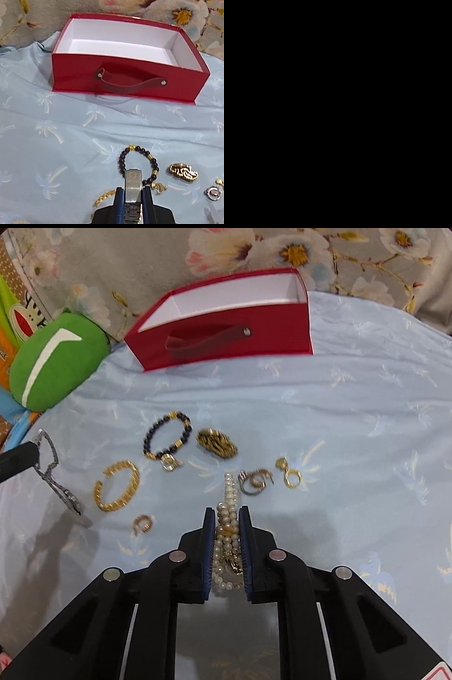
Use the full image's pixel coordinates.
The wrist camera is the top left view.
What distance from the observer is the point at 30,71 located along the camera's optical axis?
424 mm

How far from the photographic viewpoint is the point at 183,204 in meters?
0.217

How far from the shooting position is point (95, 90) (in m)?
0.401

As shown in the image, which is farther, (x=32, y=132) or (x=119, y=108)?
(x=119, y=108)

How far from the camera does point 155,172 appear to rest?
0.251 m

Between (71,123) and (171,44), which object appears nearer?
(71,123)

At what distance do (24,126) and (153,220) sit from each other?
0.899 feet

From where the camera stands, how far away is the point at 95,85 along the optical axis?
0.393m

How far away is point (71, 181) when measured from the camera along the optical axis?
0.754ft

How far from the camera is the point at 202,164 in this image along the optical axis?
0.902 feet

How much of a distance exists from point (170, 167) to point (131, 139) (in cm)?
7.6

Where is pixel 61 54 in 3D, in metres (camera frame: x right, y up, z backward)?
(-0.094, 0.107, -0.338)

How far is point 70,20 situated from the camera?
1.576ft

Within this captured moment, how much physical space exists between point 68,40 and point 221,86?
466 mm

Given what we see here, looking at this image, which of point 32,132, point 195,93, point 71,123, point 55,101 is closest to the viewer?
point 32,132

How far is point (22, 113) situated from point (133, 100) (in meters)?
0.220

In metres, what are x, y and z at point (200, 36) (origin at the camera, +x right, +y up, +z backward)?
(0.302, 0.279, -0.601)
